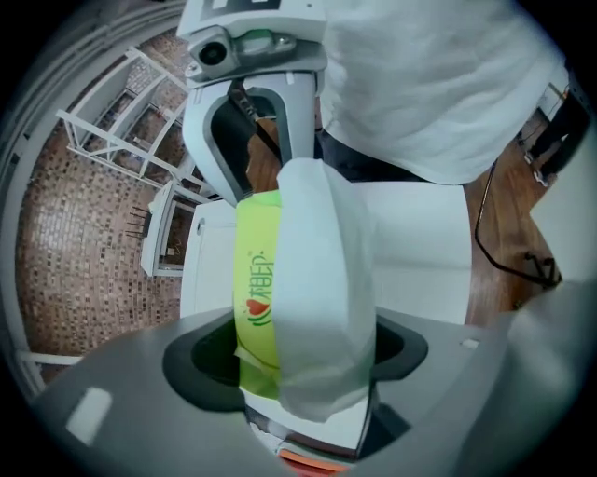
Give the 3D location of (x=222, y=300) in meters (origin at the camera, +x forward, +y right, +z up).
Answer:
(0.244, -0.149, -0.125)

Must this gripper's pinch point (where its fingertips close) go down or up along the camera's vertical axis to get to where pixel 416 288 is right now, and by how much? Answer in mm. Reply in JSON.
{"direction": "down", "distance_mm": 27}

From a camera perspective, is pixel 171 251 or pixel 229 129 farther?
pixel 171 251

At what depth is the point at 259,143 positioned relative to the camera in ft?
5.497

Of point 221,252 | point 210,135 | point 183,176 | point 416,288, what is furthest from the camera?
point 183,176

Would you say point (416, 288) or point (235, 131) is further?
point (416, 288)

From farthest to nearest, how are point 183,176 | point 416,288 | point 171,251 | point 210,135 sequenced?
point 171,251 > point 183,176 > point 416,288 > point 210,135

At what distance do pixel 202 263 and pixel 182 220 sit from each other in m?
1.924

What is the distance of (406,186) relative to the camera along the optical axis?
0.210m

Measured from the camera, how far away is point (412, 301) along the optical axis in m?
0.174

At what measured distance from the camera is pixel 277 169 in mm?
1416

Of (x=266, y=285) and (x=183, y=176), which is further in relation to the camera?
(x=183, y=176)

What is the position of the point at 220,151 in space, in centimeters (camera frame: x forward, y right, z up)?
(9.6, -6.3, 7.0)

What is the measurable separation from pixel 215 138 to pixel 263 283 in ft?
0.402

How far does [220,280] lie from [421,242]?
36.9 cm

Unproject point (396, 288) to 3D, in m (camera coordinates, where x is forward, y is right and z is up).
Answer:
(0.189, 0.156, -0.081)

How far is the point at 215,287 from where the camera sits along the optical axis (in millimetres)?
257

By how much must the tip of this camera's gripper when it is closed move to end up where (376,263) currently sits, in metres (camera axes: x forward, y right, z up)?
(0.101, 0.120, 0.011)

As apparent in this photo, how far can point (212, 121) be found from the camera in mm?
84

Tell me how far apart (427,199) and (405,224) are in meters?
0.064

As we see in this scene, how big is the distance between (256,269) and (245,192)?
0.203 ft

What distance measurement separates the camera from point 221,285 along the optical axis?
0.826ft

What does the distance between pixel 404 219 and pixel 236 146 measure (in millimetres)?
261

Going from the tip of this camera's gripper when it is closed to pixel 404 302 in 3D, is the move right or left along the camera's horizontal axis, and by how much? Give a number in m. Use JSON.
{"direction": "right", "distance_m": 0.159}

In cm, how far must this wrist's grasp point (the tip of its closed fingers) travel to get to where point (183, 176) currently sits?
162.4

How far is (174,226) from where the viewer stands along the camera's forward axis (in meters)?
1.521

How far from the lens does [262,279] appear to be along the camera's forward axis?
9.2 cm
